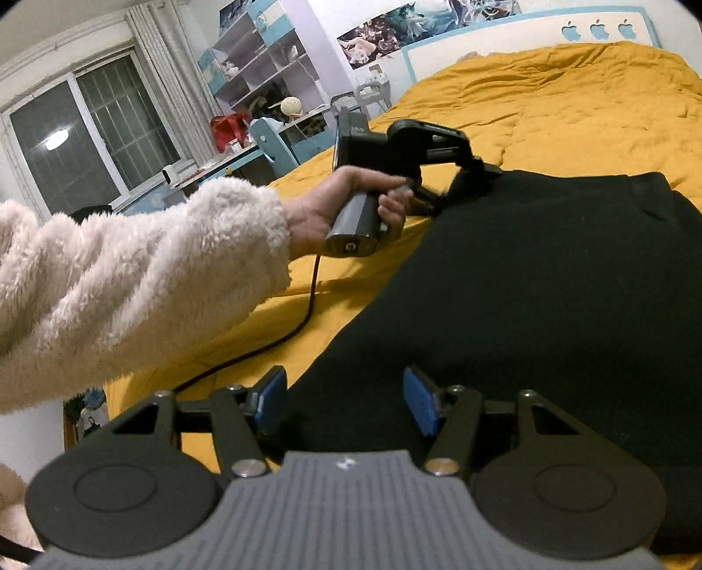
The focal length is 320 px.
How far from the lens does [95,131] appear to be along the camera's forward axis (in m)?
2.03

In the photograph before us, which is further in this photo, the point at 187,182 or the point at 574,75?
the point at 187,182

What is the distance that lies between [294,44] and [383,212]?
241.2cm

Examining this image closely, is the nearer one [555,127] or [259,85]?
[555,127]

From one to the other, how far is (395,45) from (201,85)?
6.396 feet

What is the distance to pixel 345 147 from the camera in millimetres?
317

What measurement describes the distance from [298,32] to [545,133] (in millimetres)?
2099

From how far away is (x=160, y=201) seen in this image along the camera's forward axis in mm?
2452

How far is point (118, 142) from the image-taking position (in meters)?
2.27

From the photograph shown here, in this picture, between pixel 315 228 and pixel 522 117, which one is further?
pixel 522 117

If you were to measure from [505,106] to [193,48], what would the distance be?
3156 millimetres

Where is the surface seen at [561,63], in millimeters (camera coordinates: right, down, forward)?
(1000, -1104, 980)

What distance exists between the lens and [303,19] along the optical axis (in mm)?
1734

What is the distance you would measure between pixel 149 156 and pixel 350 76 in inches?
79.22

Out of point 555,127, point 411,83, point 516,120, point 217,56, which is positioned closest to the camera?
point 555,127

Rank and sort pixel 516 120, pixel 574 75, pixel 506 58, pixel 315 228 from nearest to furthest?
1. pixel 315 228
2. pixel 516 120
3. pixel 574 75
4. pixel 506 58

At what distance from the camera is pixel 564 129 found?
1.718ft

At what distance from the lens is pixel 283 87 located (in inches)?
93.18

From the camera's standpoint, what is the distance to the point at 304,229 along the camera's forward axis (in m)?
0.26

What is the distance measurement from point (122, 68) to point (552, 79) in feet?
11.77

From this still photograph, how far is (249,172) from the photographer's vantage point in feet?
9.36

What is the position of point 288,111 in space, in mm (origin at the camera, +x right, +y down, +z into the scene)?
(-411, -1308, 1991)

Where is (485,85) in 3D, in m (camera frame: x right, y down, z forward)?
(0.650, -1.007, 1.206)
